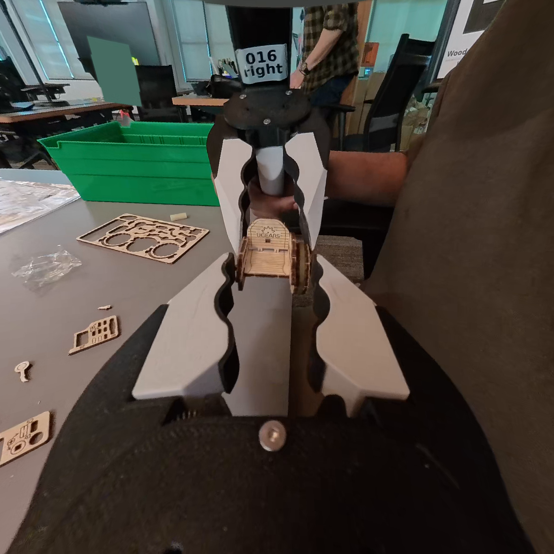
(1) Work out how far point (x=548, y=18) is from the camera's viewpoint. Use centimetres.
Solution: 12.7
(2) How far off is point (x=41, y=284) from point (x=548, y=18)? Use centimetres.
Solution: 46.1
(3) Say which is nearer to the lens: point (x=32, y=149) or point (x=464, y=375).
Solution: point (x=464, y=375)
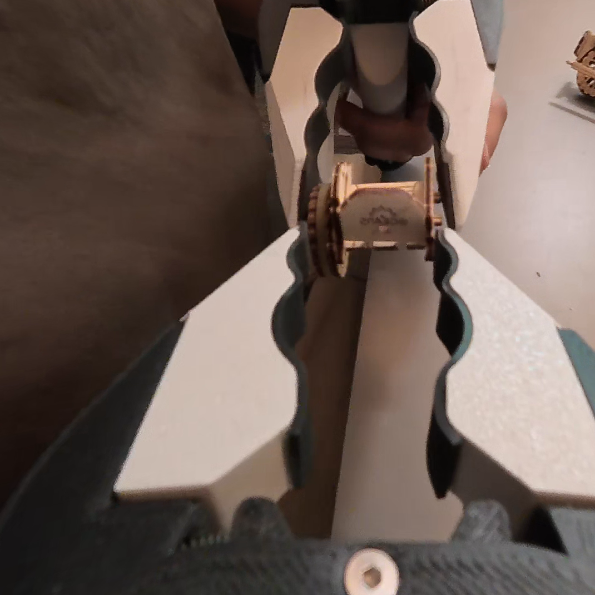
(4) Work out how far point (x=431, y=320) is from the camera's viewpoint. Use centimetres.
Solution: 22.9
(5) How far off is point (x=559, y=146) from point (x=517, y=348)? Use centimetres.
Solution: 25.2
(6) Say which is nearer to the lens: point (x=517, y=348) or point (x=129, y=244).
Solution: point (x=517, y=348)
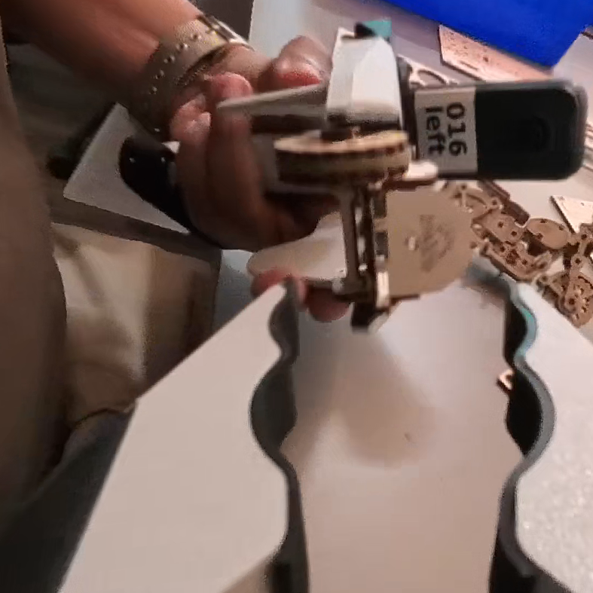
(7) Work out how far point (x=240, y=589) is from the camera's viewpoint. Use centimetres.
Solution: 6.7
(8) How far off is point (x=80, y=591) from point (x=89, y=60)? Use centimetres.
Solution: 32.0
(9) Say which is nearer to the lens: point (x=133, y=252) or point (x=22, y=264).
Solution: point (x=22, y=264)
